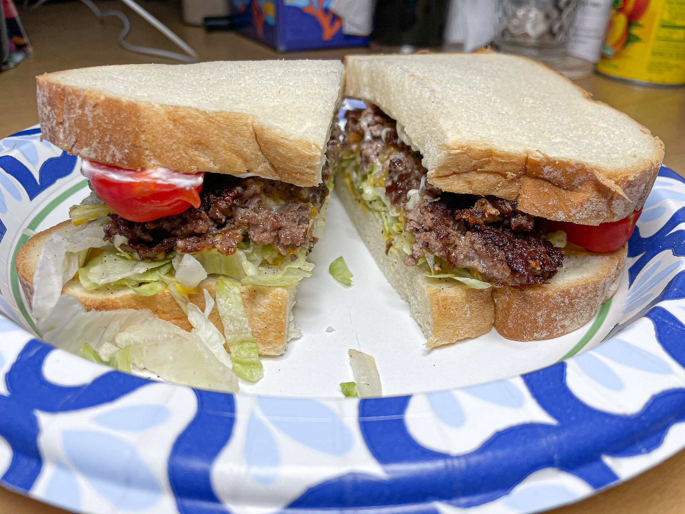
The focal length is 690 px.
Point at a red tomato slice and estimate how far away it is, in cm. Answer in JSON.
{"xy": [144, 190], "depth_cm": 20.7}
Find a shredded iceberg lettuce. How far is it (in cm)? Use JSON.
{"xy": [177, 355], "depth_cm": 20.7}
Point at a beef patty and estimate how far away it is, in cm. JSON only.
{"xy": [233, 216], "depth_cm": 22.5}
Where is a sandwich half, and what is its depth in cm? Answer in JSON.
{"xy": [189, 189], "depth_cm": 21.1}
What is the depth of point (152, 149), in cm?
20.9
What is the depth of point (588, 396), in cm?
17.2
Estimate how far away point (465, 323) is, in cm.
23.6
